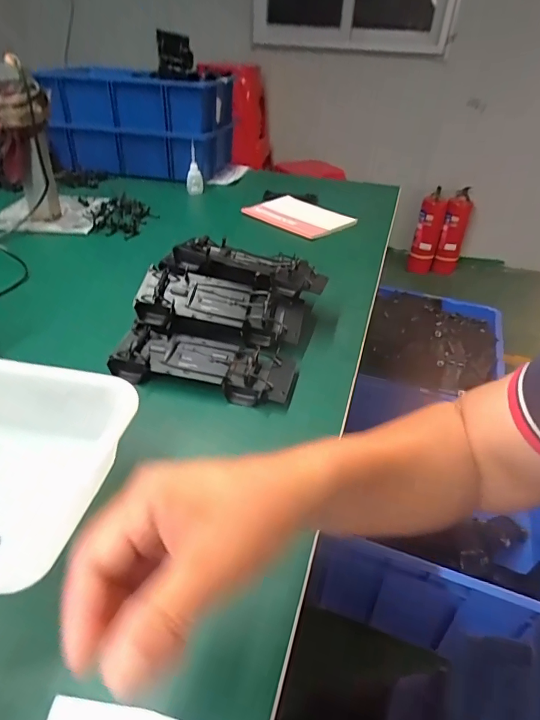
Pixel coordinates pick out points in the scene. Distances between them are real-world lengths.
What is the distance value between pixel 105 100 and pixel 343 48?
1.744 meters

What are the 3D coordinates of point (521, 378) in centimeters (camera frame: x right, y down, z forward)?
(16.3, 1.2, 28.9)

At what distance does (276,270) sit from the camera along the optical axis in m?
0.571

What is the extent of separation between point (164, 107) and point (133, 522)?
1.060 meters

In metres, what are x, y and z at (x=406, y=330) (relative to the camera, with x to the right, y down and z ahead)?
(0.413, -0.088, 1.348)

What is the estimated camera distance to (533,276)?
8.316ft

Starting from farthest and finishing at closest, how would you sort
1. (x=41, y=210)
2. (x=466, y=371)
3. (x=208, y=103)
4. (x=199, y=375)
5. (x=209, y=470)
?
(x=466, y=371), (x=208, y=103), (x=41, y=210), (x=199, y=375), (x=209, y=470)

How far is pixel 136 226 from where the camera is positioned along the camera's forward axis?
0.832 meters

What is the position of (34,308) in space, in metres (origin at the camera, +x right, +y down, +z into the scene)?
(-0.413, -0.090, 0.782)

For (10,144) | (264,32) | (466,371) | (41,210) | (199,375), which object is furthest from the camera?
(264,32)

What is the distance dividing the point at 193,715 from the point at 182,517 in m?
0.138

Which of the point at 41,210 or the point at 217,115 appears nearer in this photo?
the point at 41,210

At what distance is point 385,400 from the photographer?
1186 mm

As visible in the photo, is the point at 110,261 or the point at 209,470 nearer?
the point at 209,470

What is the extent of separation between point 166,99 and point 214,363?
81.1cm

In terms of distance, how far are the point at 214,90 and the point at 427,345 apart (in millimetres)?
882

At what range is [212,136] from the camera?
111.8 centimetres

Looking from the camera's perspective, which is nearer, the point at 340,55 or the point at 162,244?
the point at 162,244

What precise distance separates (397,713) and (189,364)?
37.6cm

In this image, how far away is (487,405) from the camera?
322 mm

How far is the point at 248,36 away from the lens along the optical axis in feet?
7.275

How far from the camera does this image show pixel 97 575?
0.193 metres

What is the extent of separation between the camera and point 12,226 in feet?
2.706
